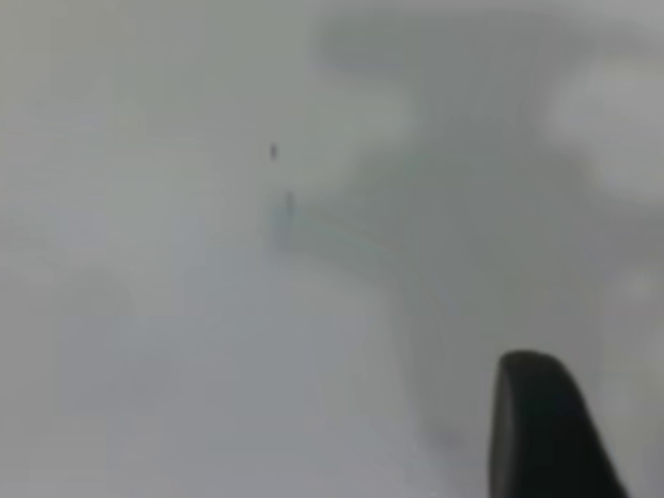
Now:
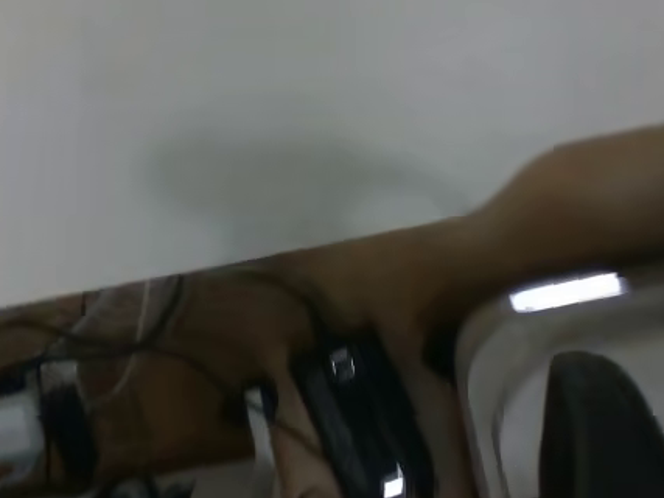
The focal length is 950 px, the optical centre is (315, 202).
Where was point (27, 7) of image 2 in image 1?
[346, 348]
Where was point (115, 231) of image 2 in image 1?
out of view
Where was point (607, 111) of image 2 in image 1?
out of view
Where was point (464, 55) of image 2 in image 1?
out of view
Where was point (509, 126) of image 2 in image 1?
out of view
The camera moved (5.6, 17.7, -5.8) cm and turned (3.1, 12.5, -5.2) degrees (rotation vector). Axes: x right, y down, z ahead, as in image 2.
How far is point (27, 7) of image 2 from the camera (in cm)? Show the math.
Match in image 1: (346, 348)
Lens distortion: small
Corrected for the turn = (346, 348) rotated by (-3.1, -12.5, 5.2) degrees = (120, 397)
Shift in y = 397 - 7 = 390 px
Pixels from centre = 397 - 202 = 195 px
Depth = (focal length * move down - pixels from centre * move ahead) / shift = (950 * 17.7 - 195 * (-5.8)) / 390 = (16815 - (-1131)) / 390 = 17946 / 390 = 46.0 cm
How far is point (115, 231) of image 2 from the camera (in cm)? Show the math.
Match in image 1: out of view, so can't triangulate
Depth by eye ~ 46.9 cm
